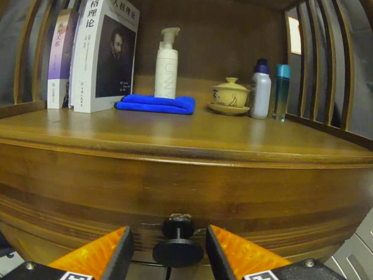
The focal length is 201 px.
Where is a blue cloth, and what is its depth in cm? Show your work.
Location: (156, 104)
Edges: (120, 100), (195, 106)
Span in the image = sqrt((195 - 120)^2 + (106 - 100)^2) = 75 px
Actual span ≈ 13.3 cm
Distance = focal length * actual span / span in the image = 201 * 13.3 / 75 = 35.6 cm
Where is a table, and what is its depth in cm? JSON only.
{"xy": [162, 138], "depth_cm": 17.3}
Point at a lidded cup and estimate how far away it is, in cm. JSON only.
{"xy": [229, 96], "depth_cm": 35.0}
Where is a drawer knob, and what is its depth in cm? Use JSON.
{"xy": [177, 242], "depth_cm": 11.4}
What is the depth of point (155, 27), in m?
0.421
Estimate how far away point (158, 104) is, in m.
0.340
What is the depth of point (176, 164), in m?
0.147
